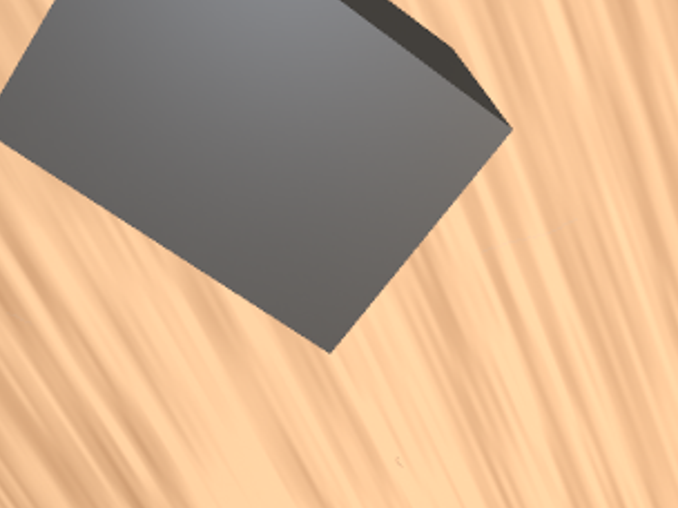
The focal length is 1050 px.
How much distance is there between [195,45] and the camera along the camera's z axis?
0.485 ft

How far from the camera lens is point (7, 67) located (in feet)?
0.69

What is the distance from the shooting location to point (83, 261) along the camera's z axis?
0.743ft

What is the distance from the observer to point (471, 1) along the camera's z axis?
211 mm

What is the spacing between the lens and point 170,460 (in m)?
0.24

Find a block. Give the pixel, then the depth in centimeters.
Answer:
(246, 99), 15.1 centimeters

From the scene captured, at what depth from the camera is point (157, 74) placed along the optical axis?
0.489ft

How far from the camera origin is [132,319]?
232mm
